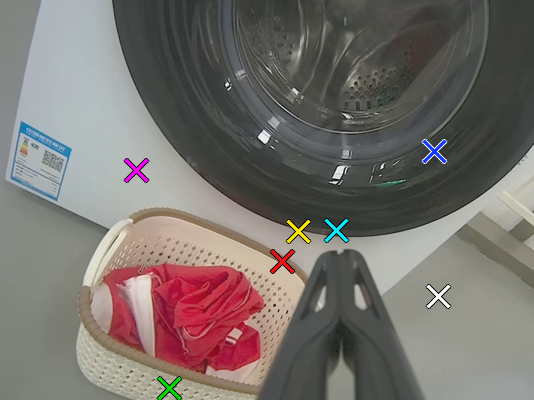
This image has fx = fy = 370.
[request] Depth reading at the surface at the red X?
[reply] 62.6 centimeters.
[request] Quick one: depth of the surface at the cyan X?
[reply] 52.3 centimeters.
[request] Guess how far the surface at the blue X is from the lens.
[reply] 44.9 centimeters.
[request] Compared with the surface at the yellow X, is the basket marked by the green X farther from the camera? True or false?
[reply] False.
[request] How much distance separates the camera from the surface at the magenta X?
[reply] 58.7 centimeters.
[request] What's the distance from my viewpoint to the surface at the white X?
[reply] 106.5 centimeters.
